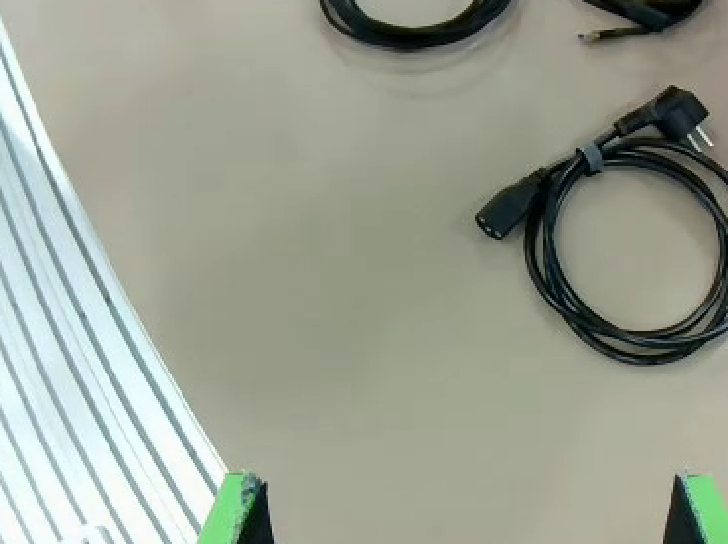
In camera coordinates, point (513,257) has a depth of forty-six centimetres.
The estimated depth of point (403,436) from the camera is forty-two centimetres.
From the viewpoint of this photo, point (190,79) is fifty-three centimetres away.
Between point (547,176) and point (164,529), the one that lies farther from the camera is point (164,529).
The scene depth at point (115,229) is forty-nine centimetres.
From the look of it, point (360,202) is forty-eight centimetres from the camera.
Measured in 3D, the distance from point (164,529) to point (547,176) is forty-two centimetres.
